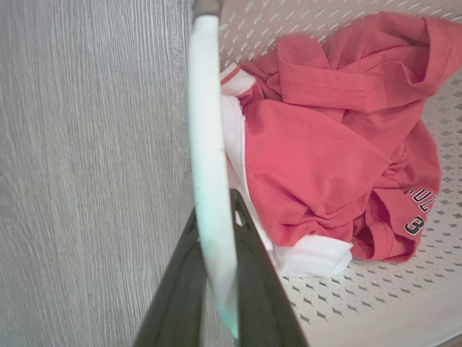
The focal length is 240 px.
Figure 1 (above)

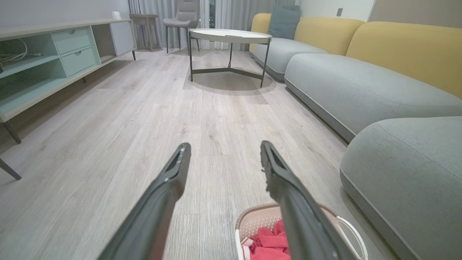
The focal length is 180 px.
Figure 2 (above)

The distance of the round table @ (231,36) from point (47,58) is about 134.0cm.
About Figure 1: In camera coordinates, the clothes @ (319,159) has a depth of 18.4cm.
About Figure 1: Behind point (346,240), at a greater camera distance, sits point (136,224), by 7.4cm.
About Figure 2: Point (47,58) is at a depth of 105.9cm.
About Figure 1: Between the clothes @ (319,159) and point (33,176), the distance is 29.2cm.
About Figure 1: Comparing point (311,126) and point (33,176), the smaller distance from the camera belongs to point (311,126).
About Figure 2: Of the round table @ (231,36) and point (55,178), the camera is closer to point (55,178).
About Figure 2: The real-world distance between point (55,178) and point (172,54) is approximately 258.1cm.
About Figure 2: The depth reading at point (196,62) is 255.6cm.
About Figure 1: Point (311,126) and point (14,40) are 31.1cm apart.
